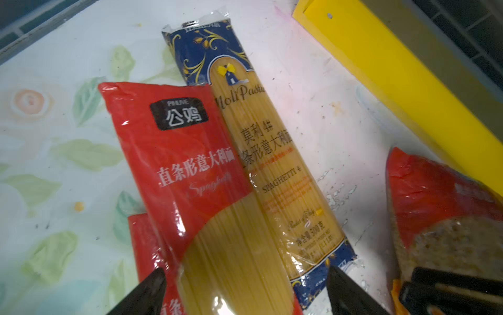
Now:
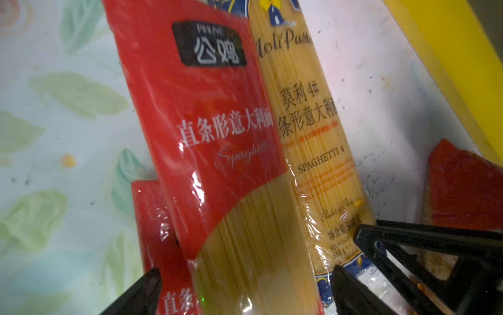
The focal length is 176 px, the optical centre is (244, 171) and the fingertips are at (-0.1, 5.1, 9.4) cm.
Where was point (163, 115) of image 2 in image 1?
[147, 166]
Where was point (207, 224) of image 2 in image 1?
[184, 241]
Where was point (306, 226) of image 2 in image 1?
[276, 236]
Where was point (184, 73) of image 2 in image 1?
[160, 135]
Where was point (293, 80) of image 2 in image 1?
[250, 122]
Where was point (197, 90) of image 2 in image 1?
[171, 145]
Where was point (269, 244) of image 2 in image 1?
[237, 253]
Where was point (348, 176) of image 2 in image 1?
[306, 190]
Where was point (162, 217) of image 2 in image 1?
[152, 241]
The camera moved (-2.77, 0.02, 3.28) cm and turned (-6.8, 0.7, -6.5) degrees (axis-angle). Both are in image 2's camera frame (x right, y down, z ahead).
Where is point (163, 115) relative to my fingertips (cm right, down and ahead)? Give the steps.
Match in image 1: (147, 166)
Lens distortion: small
With the camera's turn undone = (147, 166) rotated by (6.8, -0.7, 6.5) degrees = (145, 133)
Shift in x = 145 - 163 = -18 px
Pixels from centre = 145 - 244 = -99 px
Depth = (focal length * move right - pixels from centre * move ahead) / shift = (176 * (-2.77) - (-99) * 3.28) / (-18) = (-487.52 - (-324.72)) / (-18) = -162.8 / (-18) = 9.0 cm
Right of the camera: about -4.2 cm
Down from the camera: about -2.7 cm
From the fingertips = (right, down, depth) - fingertips = (-4.2, -2.7, 9.0) - (-0.1, 5.1, 9.4) = (-4.1, -7.8, -0.4) cm
Would closing now pinch that exact spot? no
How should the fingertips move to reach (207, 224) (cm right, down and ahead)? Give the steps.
Match in image 1: (184, 241)
Lens distortion: small
With the camera's turn undone = (184, 241) rotated by (6.8, -0.7, 6.5) degrees = (178, 211)
Shift in x = 178 - 207 = -29 px
Pixels from centre = 178 - 244 = -66 px
Depth = (focal length * move right - pixels from centre * move ahead) / shift = (176 * (-2.77) - (-66) * 3.28) / (-29) = (-487.52 - (-216.48)) / (-29) = -271.04 / (-29) = 9.3 cm
Right of the camera: about -2.0 cm
Down from the camera: about 2.6 cm
From the fingertips = (right, down, depth) - fingertips = (-2.0, 2.6, 9.3) - (-0.1, 5.1, 9.4) = (-1.9, -2.5, -0.1) cm
Would closing now pinch that exact spot? no
